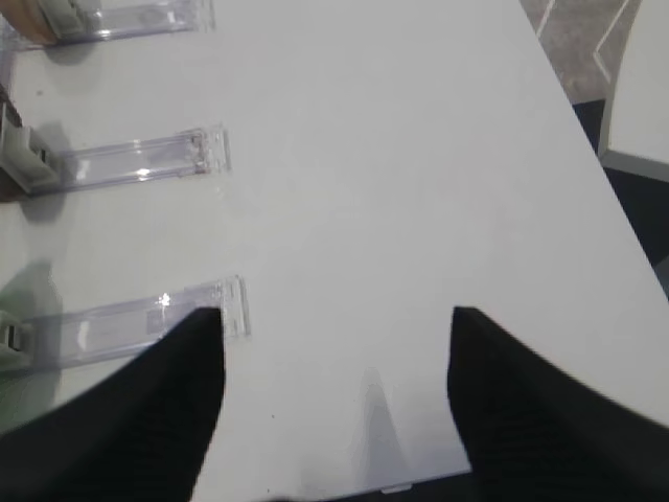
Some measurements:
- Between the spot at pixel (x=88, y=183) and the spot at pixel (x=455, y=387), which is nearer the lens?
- the spot at pixel (x=455, y=387)
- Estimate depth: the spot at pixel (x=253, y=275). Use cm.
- 33.6 cm
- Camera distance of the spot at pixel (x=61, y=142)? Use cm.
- 38.6 cm
